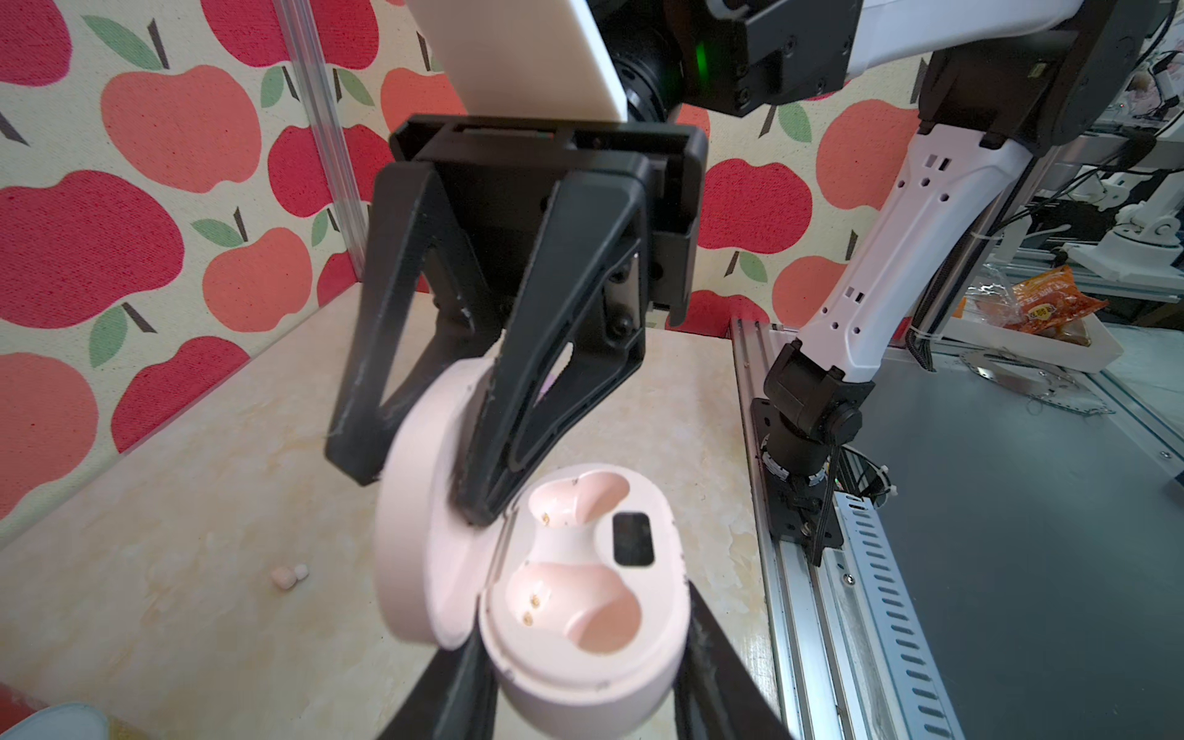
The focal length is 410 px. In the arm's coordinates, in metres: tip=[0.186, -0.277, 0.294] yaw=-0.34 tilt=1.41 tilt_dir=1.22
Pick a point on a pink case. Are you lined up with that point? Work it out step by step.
Pink case: at (576, 577)
Going straight down, the gripper lands at: (584, 596)
Gap right in the picture ≈ -0.002 m
Gap up in the picture ≈ -0.006 m, after correcting for the viewing angle (in raw pixels, the point is above the landing spot)
Picture right, in the arm's axes = (cos(yaw), sin(yaw)) = (cos(-0.34), sin(-0.34)) = (0.943, -0.333)
Picture up, in the arm's axes = (-sin(yaw), cos(yaw)) = (0.333, 0.943)
Move = gap right × picture right + gap up × picture up = -0.002 × (0.943, -0.333) + (-0.006) × (0.333, 0.943) = (-0.004, -0.005) m
Target = tip + move = (0.186, -0.277) + (-0.004, -0.005) = (0.182, -0.282) m
Distance to move = √((-0.004)² + (-0.005)²) = 0.006 m
Lined up (within 0.02 m)? 0.006 < 0.02, so yes
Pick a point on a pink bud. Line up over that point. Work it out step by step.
Pink bud: at (288, 575)
Going straight down, the gripper lands at: (584, 596)
Gap right in the picture ≈ -0.258 m
Gap up in the picture ≈ 0.148 m
Picture right, in the arm's axes = (cos(yaw), sin(yaw)) = (cos(-0.34), sin(-0.34)) = (0.943, -0.333)
Picture up, in the arm's axes = (-sin(yaw), cos(yaw)) = (0.333, 0.943)
Move = gap right × picture right + gap up × picture up = -0.258 × (0.943, -0.333) + 0.148 × (0.333, 0.943) = (-0.194, 0.225) m
Target = tip + move = (0.186, -0.277) + (-0.194, 0.225) = (-0.008, -0.052) m
Distance to move = √((-0.194)² + 0.225²) = 0.297 m
Lined up before moving (within 0.02 m)? 0.297 ≥ 0.02, so no
